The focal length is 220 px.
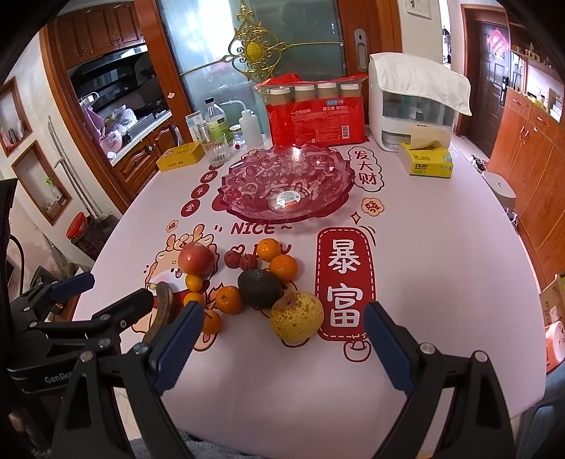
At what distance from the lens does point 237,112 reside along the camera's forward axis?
2.207 ft

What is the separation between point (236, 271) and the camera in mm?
376

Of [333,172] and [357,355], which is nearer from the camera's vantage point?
[357,355]

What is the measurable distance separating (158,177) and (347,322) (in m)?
0.773

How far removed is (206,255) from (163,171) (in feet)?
1.867

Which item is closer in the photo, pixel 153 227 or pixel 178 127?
pixel 153 227

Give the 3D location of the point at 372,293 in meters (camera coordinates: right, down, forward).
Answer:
(0.138, 0.079, 0.308)

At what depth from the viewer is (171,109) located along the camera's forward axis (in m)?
0.663

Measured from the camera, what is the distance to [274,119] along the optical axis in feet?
1.738

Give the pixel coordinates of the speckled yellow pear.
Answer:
[297,316]

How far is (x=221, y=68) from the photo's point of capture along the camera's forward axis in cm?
56.4

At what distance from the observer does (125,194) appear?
1160 millimetres

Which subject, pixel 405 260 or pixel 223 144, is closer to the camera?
pixel 405 260

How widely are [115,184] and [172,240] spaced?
3.627ft

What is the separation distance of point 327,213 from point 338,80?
40.7 centimetres

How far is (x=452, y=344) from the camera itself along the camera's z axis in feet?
0.739

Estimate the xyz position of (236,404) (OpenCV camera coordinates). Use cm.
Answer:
(-6.5, 22.6, 23.5)

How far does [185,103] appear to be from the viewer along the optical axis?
0.653 meters

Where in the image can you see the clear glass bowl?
[247,184]
